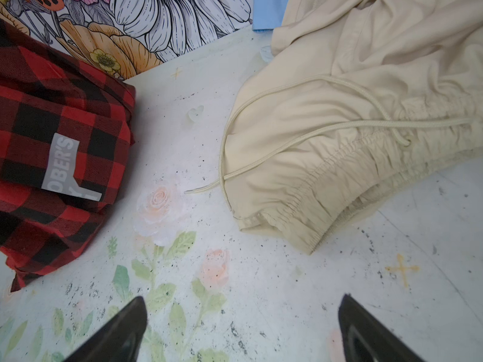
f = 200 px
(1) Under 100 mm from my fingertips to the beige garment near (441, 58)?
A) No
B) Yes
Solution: A
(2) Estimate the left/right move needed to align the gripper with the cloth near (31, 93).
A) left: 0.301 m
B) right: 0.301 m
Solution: A
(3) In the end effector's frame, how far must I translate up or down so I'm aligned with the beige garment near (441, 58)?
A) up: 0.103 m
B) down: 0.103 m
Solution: A
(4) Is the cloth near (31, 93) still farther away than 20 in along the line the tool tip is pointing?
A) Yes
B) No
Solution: B
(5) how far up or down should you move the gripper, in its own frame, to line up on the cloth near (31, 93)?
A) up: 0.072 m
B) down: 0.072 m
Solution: A
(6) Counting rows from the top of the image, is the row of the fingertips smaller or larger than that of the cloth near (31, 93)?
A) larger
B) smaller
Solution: A
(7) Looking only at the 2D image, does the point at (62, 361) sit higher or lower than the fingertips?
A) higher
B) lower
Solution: B
